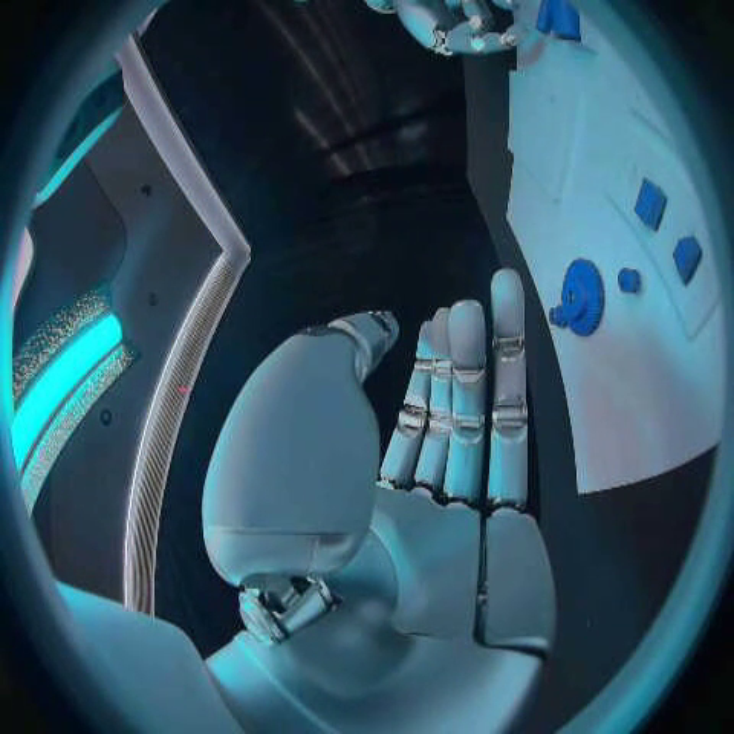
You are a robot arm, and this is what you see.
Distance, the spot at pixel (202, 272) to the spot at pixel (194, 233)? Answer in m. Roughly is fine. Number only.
0.3

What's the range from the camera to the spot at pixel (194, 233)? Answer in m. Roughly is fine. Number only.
1.2

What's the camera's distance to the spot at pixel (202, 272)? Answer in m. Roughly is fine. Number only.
1.3

